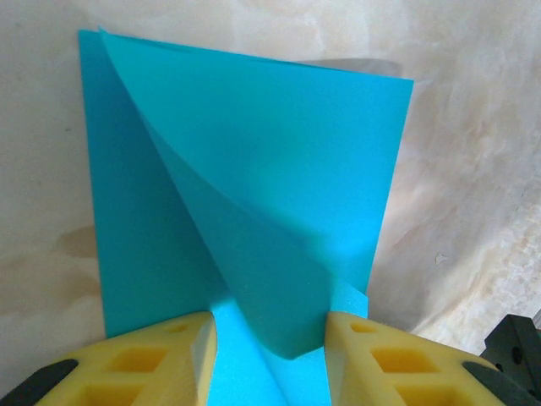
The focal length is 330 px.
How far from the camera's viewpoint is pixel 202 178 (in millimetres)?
76

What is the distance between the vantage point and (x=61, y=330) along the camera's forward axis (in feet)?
0.225

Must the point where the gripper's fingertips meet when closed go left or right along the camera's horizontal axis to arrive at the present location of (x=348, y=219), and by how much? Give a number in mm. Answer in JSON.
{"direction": "right", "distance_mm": 28}

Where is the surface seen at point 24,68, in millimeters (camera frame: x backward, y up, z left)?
(-53, 22, 39)

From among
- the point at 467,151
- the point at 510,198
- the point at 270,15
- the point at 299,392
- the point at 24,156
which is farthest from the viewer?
the point at 510,198

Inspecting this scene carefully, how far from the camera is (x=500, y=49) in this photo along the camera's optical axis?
0.151m

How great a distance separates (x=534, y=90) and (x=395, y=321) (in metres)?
0.159

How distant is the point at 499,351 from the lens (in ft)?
0.455

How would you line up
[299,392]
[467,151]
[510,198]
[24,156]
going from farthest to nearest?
[510,198] → [467,151] → [299,392] → [24,156]

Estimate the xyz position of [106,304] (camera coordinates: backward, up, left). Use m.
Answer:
(-0.073, -0.022, 0.035)

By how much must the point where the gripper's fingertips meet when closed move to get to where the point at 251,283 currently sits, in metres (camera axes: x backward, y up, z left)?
(0.005, 0.013, 0.004)

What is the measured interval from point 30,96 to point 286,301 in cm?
7.4

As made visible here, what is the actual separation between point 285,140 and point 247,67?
0.070ft

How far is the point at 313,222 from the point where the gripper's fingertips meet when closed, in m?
0.034

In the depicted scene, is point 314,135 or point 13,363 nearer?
point 13,363

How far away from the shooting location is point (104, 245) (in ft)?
0.225

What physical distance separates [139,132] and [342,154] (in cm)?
6.1

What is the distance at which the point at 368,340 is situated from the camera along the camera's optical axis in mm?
73

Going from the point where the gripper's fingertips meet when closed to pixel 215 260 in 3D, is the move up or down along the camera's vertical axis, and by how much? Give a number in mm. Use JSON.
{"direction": "up", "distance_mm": 21}

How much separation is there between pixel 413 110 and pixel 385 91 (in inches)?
0.95

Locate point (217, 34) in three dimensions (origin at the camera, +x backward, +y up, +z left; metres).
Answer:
(-0.070, 0.036, 0.010)

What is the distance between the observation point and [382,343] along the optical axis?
7.2cm

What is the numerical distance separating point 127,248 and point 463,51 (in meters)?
0.144

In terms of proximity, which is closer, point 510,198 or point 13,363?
point 13,363

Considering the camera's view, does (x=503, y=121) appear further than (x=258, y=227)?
Yes

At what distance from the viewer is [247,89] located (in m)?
0.077

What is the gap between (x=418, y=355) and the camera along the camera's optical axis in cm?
7.0
